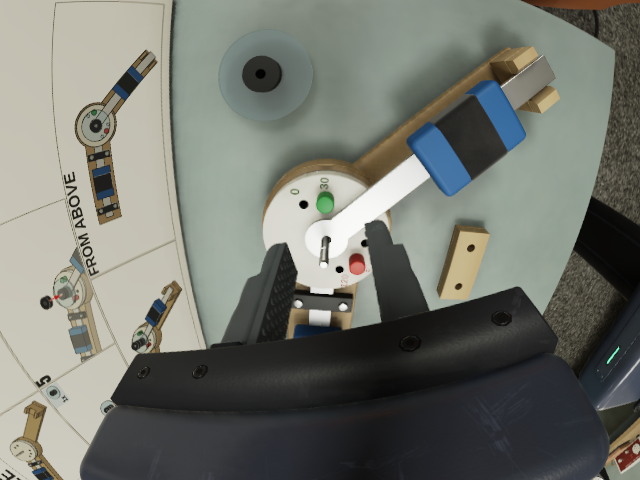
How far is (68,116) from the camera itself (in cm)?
13.6

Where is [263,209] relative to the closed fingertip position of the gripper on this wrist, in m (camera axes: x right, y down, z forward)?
(-0.051, -0.030, 0.089)

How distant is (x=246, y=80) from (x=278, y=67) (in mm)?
23

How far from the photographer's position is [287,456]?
4.1 centimetres

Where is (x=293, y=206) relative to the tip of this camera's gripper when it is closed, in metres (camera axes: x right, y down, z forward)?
(-0.023, -0.027, 0.050)

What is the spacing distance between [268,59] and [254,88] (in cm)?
2.2

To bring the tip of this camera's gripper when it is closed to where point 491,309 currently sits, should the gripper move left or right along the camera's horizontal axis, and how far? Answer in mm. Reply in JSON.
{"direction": "right", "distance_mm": 33}

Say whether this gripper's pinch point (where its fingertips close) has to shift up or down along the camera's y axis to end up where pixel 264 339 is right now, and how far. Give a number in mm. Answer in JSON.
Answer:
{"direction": "down", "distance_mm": 30}

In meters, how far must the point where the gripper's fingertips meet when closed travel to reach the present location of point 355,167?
0.09

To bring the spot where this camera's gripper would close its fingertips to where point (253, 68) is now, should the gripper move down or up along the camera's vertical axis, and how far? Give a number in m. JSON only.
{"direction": "up", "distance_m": 0.119}

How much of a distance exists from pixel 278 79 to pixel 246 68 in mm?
24

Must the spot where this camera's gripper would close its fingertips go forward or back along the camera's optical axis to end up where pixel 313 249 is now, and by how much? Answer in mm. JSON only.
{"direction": "forward", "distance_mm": 60}

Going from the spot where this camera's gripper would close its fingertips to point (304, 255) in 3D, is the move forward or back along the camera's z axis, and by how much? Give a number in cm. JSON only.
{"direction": "forward", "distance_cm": 6.7}

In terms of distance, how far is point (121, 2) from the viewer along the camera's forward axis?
130 millimetres

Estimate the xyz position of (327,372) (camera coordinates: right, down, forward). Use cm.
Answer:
(0.2, 2.7, 5.7)

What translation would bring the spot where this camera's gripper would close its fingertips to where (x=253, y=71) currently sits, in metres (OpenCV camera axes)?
(-0.049, -0.117, 0.021)

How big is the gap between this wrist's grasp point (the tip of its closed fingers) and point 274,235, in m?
0.07

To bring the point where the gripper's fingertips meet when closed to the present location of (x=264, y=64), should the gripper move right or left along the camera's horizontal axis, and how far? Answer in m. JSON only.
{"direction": "left", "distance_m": 0.042}

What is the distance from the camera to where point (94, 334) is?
193 millimetres

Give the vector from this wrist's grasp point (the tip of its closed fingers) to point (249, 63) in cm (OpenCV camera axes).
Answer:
(-5.2, -12.2, 1.8)
